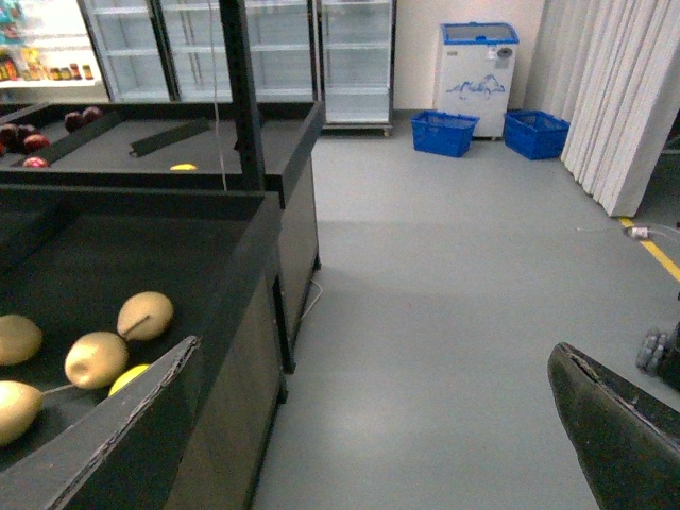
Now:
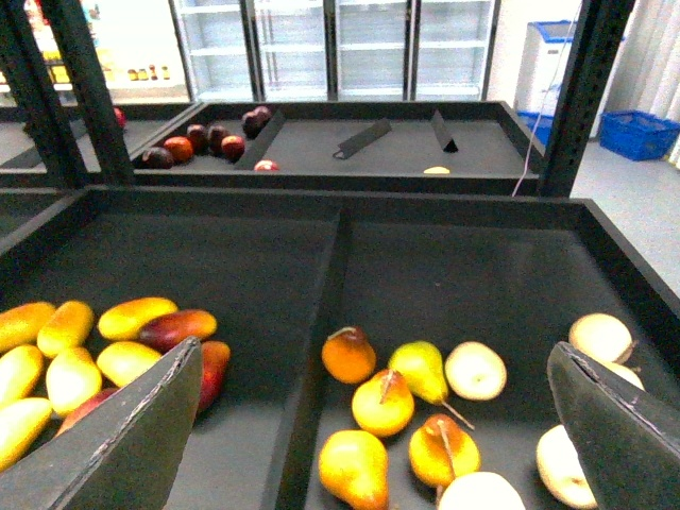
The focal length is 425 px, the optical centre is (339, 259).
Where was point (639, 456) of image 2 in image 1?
on the gripper
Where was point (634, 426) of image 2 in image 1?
on the gripper
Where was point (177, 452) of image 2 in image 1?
on the gripper
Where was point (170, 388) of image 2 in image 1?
on the gripper
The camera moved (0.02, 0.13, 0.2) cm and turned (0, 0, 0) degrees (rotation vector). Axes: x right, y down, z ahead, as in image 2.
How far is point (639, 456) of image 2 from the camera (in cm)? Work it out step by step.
Match in image 1: it moves with the camera, so can't triangulate
Estimated depth ≈ 7.4 cm
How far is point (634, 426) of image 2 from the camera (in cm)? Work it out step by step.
Match in image 1: it moves with the camera, so can't triangulate
Estimated depth ≈ 7.4 cm
